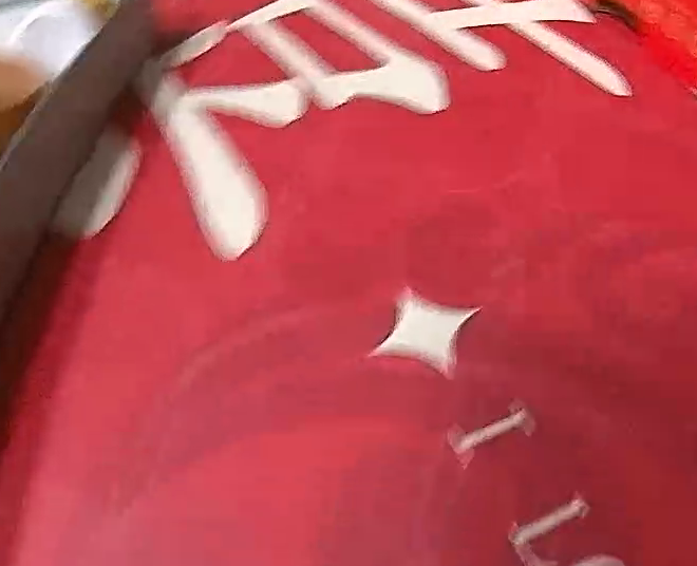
farther target (the spot at (381, 305), the spot at (470, 500))	spot at (381, 305)
camera distance the spot at (597, 29) minus the spot at (390, 451) (inches)	5.4
the spot at (265, 451) range from camera (inches)	5.6
the spot at (271, 316)-the spot at (190, 130) closer to camera	spot at (271, 316)
